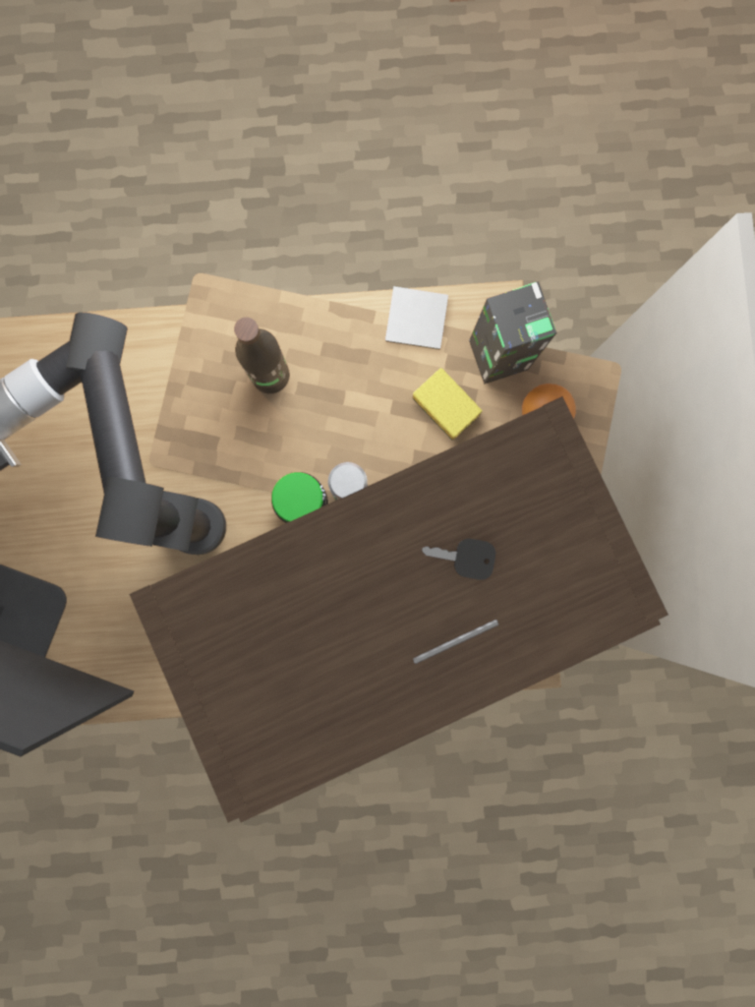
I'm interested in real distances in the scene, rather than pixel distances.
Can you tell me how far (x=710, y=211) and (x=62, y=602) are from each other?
6.130ft

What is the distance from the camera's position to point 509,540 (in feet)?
1.710

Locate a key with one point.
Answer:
[469, 558]

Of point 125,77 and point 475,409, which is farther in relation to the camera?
point 125,77

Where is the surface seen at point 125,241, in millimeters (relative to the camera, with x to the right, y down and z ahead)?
(-663, -689, 2045)

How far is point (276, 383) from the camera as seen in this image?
3.741 feet

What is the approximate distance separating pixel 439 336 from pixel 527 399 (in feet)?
0.552

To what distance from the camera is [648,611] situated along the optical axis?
51.8cm

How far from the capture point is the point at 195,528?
104.9 centimetres

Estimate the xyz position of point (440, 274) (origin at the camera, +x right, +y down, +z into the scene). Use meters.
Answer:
(0.167, -0.600, 2.043)

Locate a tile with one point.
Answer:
[416,318]

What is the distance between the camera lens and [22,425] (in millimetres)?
969

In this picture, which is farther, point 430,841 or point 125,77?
point 125,77

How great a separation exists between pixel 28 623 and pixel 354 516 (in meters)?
0.825

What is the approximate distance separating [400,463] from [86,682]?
53.6cm

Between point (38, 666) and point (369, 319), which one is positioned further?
point (369, 319)

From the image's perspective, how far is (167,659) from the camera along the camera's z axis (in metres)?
0.513

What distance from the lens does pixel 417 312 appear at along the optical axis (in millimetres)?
1193

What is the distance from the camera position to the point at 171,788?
193.3 cm
